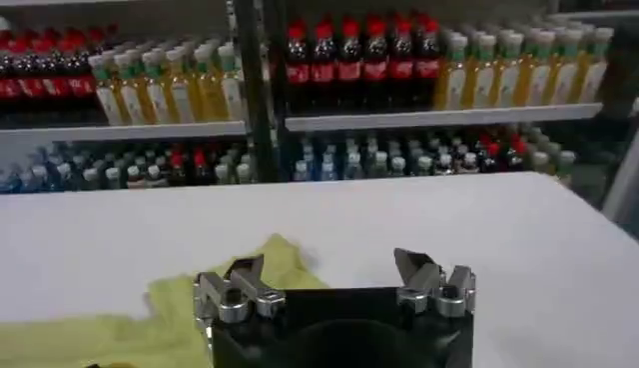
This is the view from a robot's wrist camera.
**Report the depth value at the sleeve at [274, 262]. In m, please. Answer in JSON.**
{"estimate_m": 0.33}

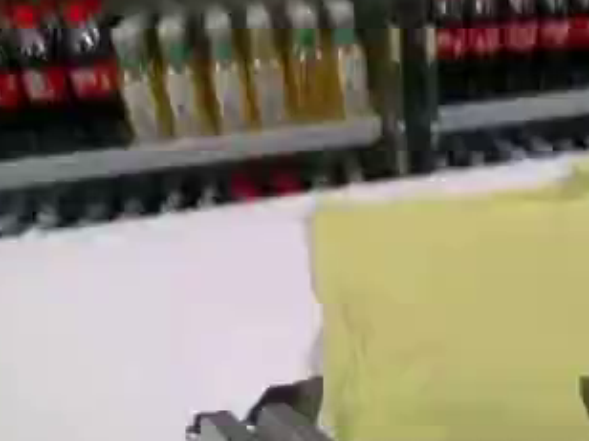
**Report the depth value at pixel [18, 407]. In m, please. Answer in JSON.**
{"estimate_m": 0.41}

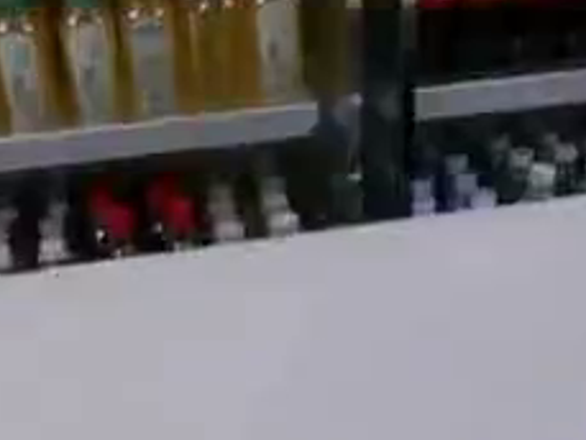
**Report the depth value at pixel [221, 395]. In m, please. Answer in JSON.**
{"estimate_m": 0.37}

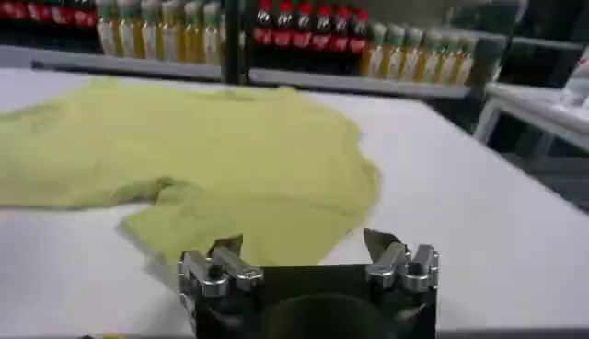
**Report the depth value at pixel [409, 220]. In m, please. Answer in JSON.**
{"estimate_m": 0.28}

